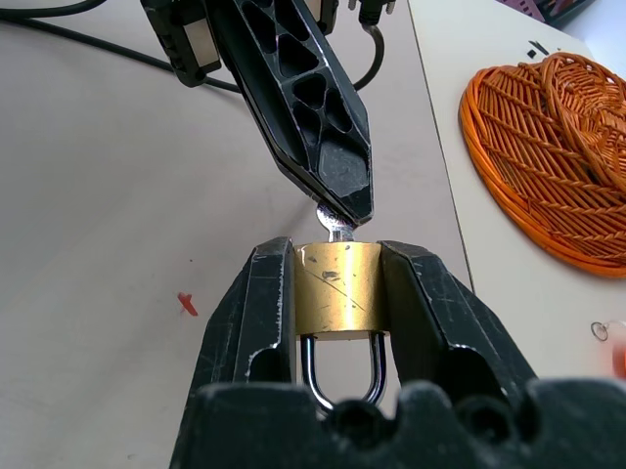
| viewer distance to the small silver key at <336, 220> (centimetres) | 11 |
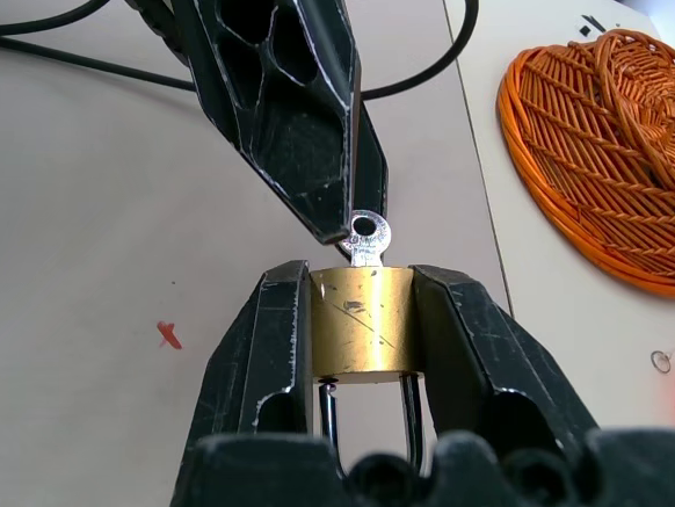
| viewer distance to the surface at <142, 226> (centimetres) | 23 |
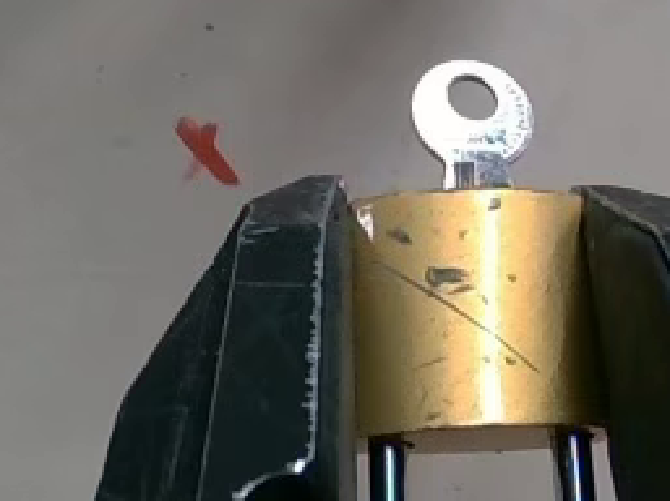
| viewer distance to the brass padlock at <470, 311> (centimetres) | 9 |
